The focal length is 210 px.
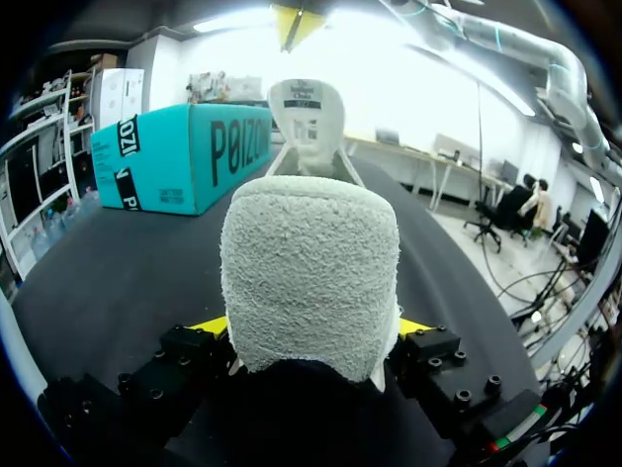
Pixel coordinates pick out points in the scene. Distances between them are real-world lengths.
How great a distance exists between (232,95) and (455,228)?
3454 mm

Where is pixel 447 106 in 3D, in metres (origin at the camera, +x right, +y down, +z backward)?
(2.139, -2.026, -2.312)

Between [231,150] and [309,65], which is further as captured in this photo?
[309,65]

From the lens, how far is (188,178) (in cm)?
23.4

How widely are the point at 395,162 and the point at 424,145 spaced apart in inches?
22.81

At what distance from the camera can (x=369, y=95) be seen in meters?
2.40

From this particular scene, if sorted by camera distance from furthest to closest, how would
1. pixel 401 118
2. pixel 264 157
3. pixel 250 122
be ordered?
pixel 401 118, pixel 264 157, pixel 250 122

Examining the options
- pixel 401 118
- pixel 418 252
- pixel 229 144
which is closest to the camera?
pixel 418 252

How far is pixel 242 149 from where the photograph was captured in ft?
1.24

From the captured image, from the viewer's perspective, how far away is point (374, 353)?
60 mm

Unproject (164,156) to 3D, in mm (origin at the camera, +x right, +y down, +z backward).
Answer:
(-196, -104, -217)

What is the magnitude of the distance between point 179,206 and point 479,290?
415mm

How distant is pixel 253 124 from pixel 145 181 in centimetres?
26.4

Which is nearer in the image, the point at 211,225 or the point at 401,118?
the point at 211,225

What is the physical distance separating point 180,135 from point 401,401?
33.9cm

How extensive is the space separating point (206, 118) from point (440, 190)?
10.198ft

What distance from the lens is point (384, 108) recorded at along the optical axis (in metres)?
2.48

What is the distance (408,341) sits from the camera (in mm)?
72

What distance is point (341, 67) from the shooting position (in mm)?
2217

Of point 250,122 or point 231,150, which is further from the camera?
point 250,122

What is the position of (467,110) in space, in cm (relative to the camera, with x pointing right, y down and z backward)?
(258.0, -207.3, -227.6)

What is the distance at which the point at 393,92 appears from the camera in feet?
7.67

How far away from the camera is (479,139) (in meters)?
2.50
